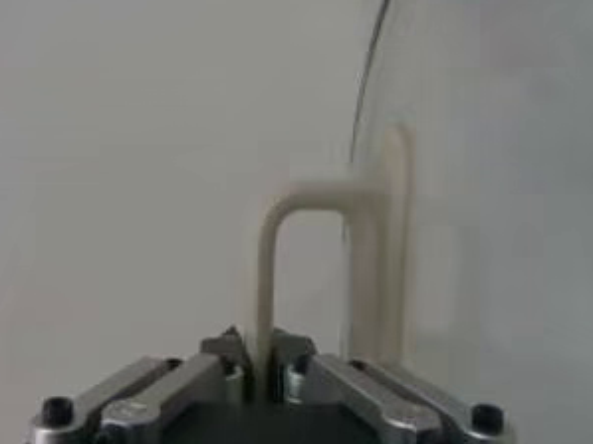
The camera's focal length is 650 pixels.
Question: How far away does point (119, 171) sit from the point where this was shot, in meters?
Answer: roughly 0.586 meters

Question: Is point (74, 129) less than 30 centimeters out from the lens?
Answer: no

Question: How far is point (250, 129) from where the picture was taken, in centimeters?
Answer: roughly 59.7 centimeters

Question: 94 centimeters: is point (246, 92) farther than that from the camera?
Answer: no

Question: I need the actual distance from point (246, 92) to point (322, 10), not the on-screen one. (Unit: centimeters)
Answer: roughly 10.0 centimeters

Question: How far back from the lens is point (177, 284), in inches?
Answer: roughly 24.1 inches

